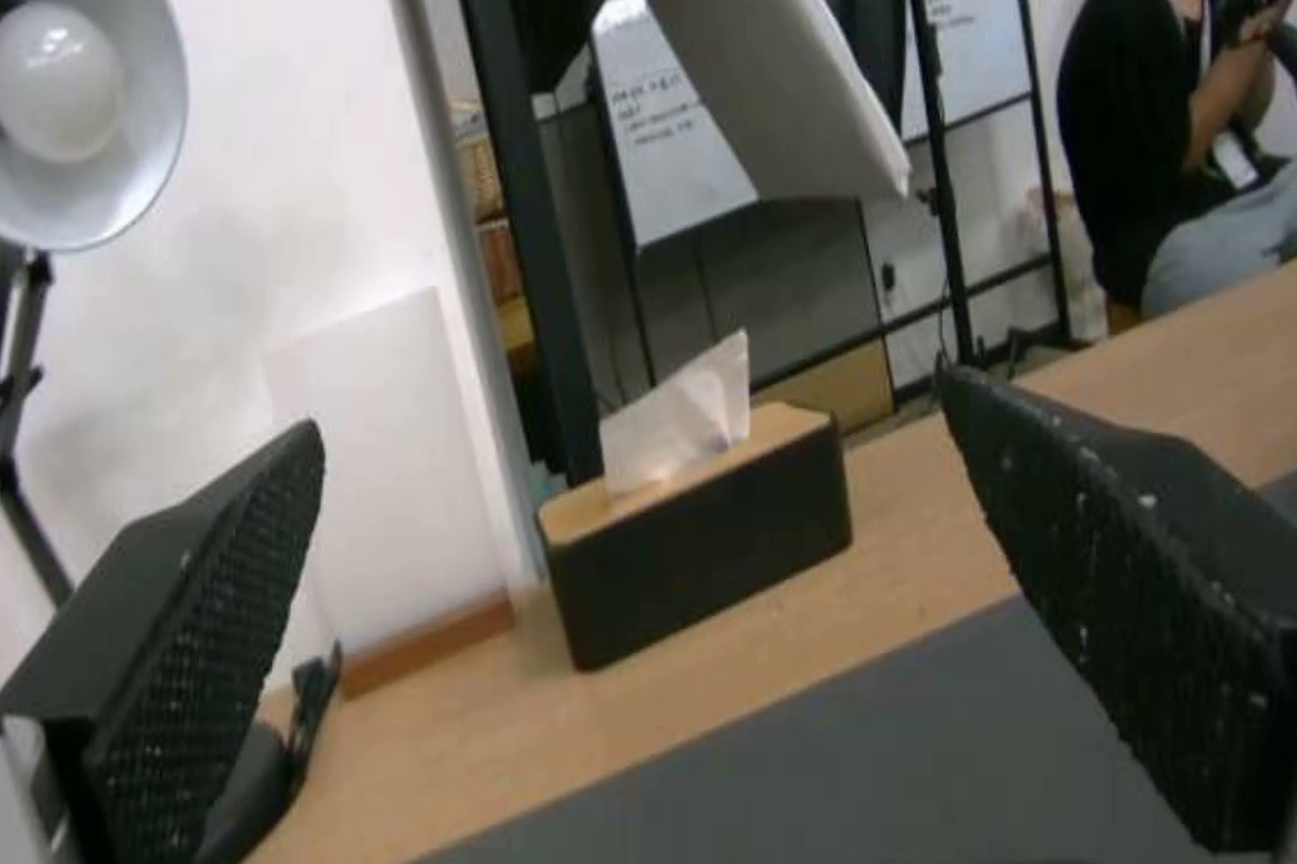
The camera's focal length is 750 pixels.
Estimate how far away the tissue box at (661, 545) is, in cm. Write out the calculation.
Physical span ≈ 22.0 cm
Edge pixels: (556, 593), (841, 464)
Span in pixels = √((841 - 556)² + (593 - 464)²) = 313 px
Depth = focal length × physical span / span in pixels = 750 × 22.0 / 313 = 52.7 cm
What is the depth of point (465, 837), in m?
0.407
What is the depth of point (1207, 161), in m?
1.605
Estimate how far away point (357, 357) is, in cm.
69.3
